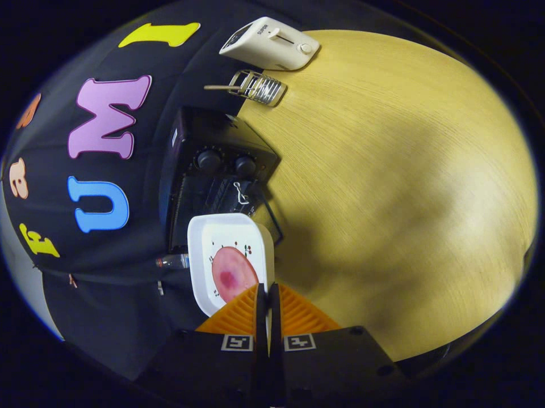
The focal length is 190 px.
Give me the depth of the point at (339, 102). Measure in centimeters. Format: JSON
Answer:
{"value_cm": 24.8}
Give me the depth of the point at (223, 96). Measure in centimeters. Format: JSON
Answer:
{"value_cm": 53.3}
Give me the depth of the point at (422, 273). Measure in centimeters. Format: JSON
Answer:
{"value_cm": 16.8}
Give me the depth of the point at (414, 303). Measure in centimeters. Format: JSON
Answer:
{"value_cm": 16.6}
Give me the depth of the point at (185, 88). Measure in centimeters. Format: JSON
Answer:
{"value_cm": 44.9}
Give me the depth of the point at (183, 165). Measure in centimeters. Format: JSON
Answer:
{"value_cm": 26.1}
